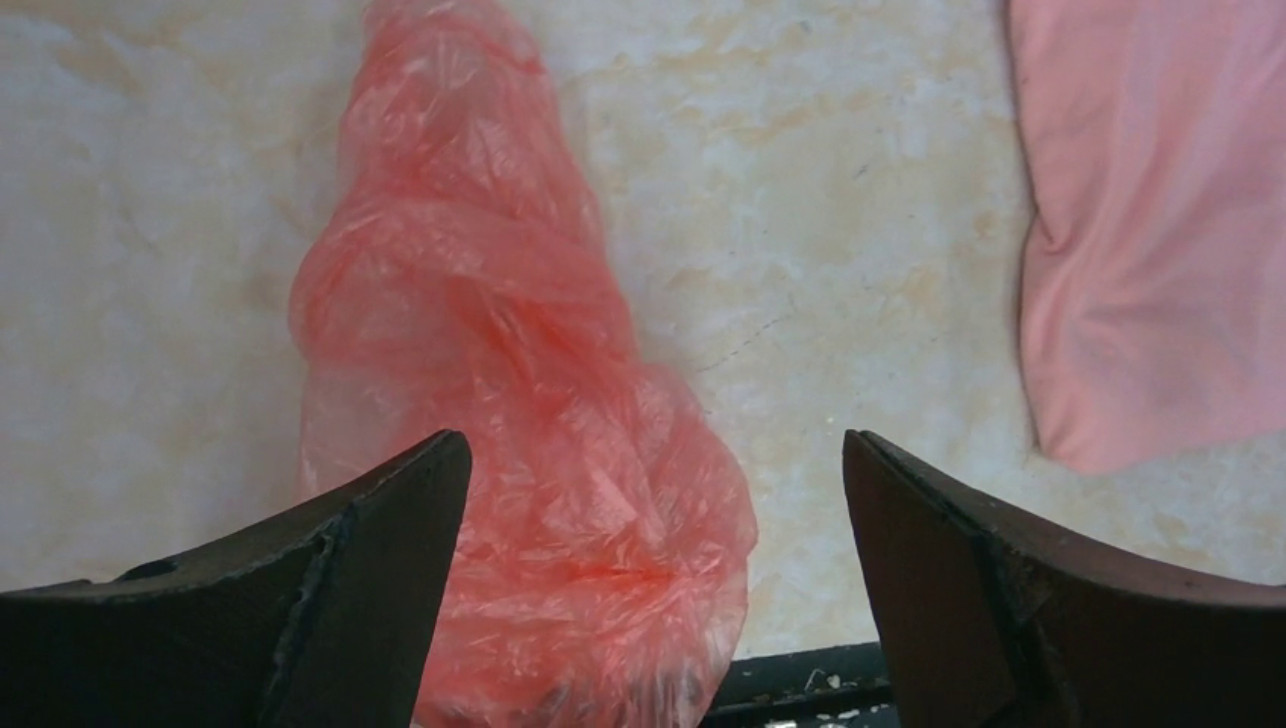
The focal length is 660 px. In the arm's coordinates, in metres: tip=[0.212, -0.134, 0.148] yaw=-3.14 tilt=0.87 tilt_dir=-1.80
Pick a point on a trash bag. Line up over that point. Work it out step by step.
Trash bag: at (461, 329)
Where the gripper would land: (594, 415)
Gap right in the image: about -0.043 m
Gap up in the image: about 0.028 m
Image right, in the arm's axes = (cos(yaw), sin(yaw)) = (cos(-3.14), sin(-3.14)) = (-1.000, -0.002)
Image up, in the arm's axes = (-sin(yaw), cos(yaw)) = (0.002, -1.000)
Move = gap right * image right + gap up * image up = -0.043 * (-1.000, -0.002) + 0.028 * (0.002, -1.000) = (0.043, -0.028) m
Goal = tip + move = (0.212, -0.134) + (0.043, -0.028) = (0.255, -0.162) m
Length of the move = sqrt(0.043^2 + (-0.028)^2) = 0.051 m
Lined up to begin with (within 0.02 m)? 0.051 >= 0.02, so no
